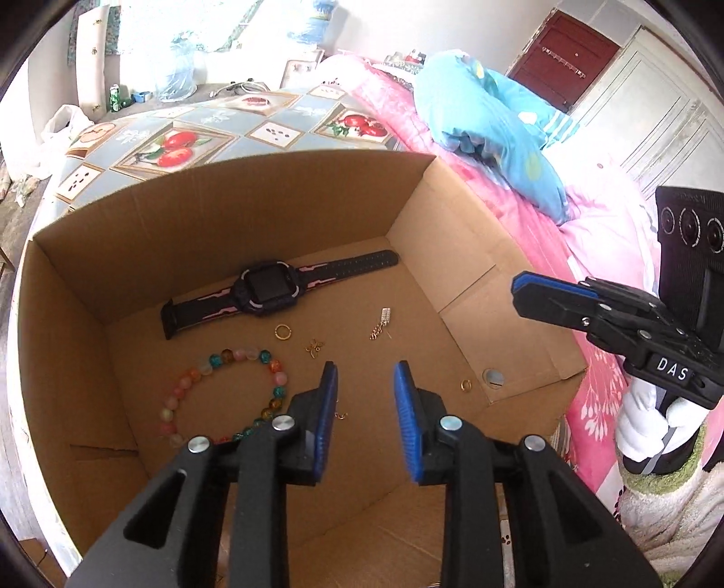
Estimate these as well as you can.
In the depth comparison of the pink blanket at column 534, row 235 and the blue pillow at column 489, row 118, the closer one is the blue pillow.
Of the two, the open cardboard box at column 226, row 217 and the gold charm at column 315, row 347, the farther is the gold charm.
The distance from the camera to the surface at column 473, row 410 exceeds that to the surface at column 406, row 529 by 12.1 cm.
